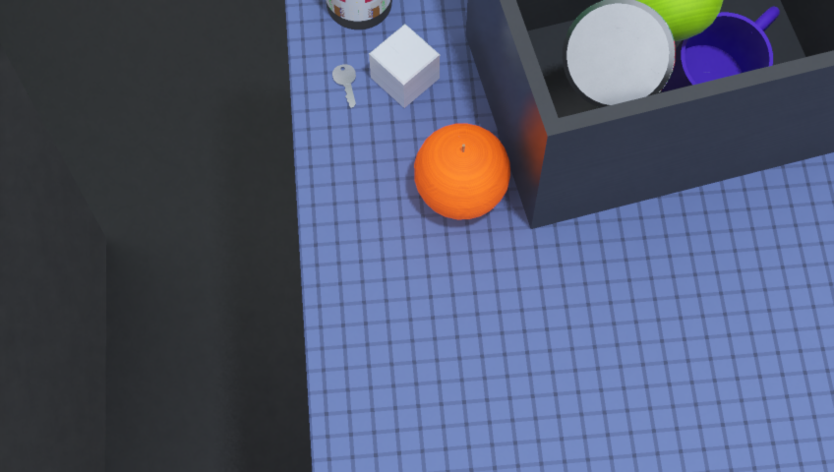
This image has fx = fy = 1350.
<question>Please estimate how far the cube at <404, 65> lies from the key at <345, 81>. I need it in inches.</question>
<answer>2.7 inches</answer>
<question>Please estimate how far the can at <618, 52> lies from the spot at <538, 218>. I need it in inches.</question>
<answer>6.8 inches</answer>
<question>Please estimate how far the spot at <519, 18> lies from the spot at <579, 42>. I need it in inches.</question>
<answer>2.0 inches</answer>
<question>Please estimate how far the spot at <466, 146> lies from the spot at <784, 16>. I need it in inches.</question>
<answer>13.7 inches</answer>
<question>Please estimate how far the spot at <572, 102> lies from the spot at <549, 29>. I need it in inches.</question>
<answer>3.1 inches</answer>
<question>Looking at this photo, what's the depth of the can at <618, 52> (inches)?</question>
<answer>40.2 inches</answer>
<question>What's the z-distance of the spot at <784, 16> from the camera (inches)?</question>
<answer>48.3 inches</answer>
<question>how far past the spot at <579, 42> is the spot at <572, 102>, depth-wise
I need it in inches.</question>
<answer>6.5 inches</answer>
